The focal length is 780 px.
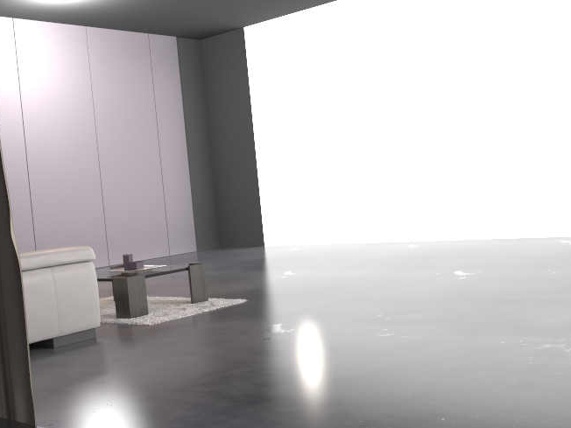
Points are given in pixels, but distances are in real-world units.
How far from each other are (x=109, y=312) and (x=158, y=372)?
2.12m

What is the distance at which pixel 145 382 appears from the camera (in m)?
3.26

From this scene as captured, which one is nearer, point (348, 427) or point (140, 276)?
point (348, 427)

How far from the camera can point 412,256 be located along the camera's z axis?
7360mm

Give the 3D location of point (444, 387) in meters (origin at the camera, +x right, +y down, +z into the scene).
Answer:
(0.56, 0.61, 2.77)

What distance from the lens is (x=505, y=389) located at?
267 cm

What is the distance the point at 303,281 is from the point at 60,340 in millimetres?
2398

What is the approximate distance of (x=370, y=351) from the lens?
11.4ft

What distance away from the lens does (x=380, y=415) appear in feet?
8.24

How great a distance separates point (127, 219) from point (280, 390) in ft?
23.9

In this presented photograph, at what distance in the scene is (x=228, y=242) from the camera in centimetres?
1106

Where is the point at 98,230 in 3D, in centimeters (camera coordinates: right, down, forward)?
(-231, 21, 957)

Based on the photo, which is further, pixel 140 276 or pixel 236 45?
pixel 236 45

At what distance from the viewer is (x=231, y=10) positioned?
372 inches

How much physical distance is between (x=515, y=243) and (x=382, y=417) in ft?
18.3

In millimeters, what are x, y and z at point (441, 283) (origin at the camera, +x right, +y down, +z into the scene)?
(1085, 480, 5411)

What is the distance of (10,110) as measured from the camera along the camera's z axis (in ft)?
28.6

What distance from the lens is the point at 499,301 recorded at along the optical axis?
175 inches

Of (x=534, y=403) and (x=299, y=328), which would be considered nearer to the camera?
(x=534, y=403)

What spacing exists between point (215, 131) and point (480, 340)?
8.00m

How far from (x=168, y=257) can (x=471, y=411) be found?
26.2 ft

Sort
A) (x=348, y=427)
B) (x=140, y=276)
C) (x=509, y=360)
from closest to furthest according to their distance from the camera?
1. (x=348, y=427)
2. (x=509, y=360)
3. (x=140, y=276)

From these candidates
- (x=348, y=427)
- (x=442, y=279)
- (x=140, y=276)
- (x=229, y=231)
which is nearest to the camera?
(x=348, y=427)
